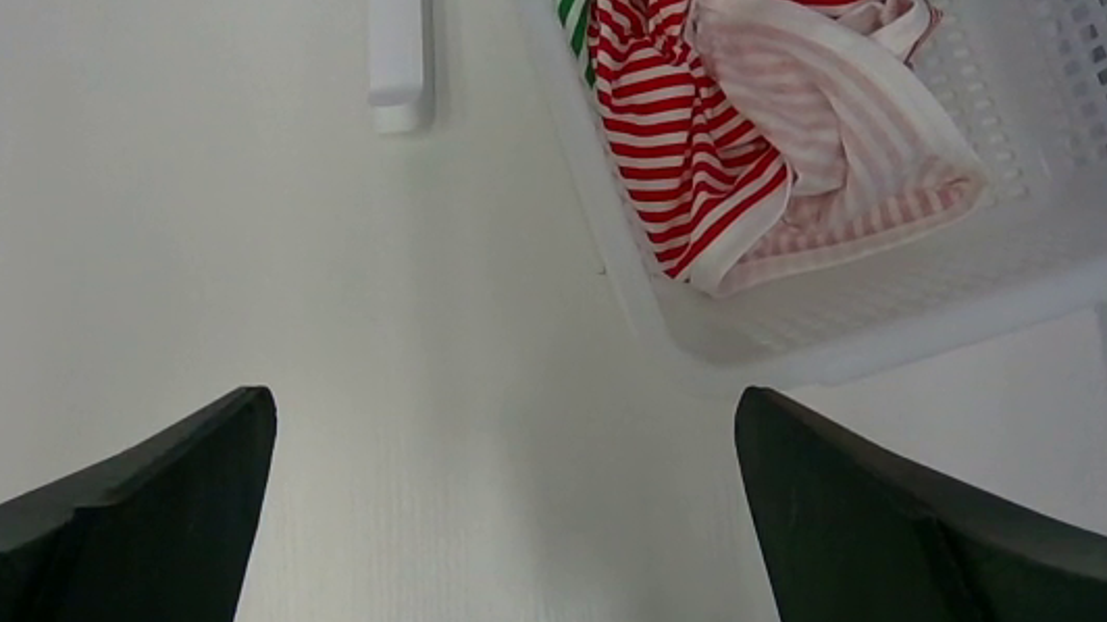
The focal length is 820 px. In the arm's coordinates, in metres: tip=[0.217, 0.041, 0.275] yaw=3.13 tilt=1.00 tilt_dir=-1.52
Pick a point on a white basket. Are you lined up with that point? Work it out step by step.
White basket: at (1087, 63)
Spot straight below the gripper: (560, 407)
Error right in the picture ≈ 0.246 m
Error up in the picture ≈ 0.154 m
Picture right, in the arm's axes = (cos(yaw), sin(yaw)) = (cos(3.13), sin(3.13)) = (-1.000, 0.012)
Picture up, in the arm's axes = (-sin(yaw), cos(yaw)) = (-0.012, -1.000)
Move = error right · picture right + error up · picture up = 0.246 · (-1.000, 0.012) + 0.154 · (-0.012, -1.000) = (-0.248, -0.151) m
Goal = tip + move = (0.217, 0.041) + (-0.248, -0.151) = (-0.031, -0.110) m
Length of the move = √((-0.248)² + (-0.151)²) = 0.290 m
Lined up (within 0.02 m)? 0.290 ≥ 0.02, so no
